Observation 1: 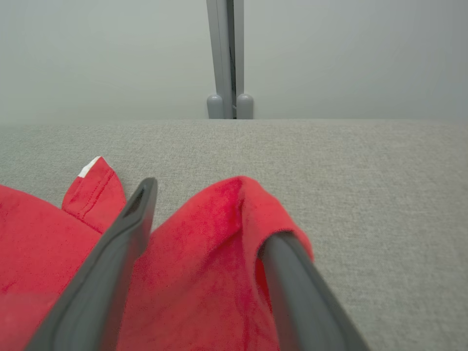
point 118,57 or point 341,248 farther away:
point 118,57
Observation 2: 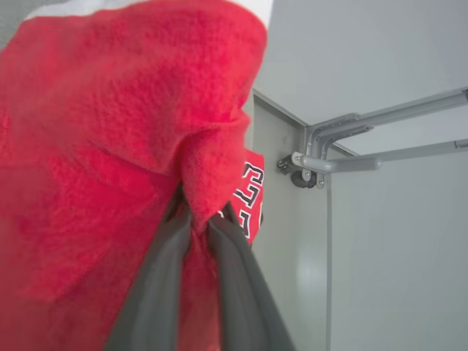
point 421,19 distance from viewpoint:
48.5 cm
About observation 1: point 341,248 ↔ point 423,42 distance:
47.2 cm
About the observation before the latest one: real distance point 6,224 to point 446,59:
67.1 cm
